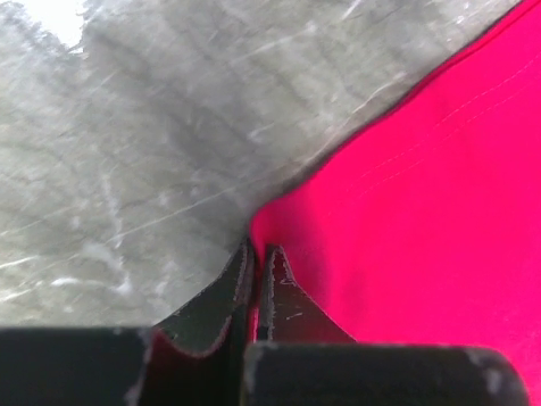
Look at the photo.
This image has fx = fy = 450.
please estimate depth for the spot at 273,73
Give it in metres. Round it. 0.12 m
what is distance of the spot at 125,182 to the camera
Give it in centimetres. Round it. 13 cm
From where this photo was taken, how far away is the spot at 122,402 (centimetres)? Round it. 3 cm
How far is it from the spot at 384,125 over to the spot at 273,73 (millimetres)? 39 mm
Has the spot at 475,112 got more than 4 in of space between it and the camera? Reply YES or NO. YES
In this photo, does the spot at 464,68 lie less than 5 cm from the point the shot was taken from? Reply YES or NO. NO
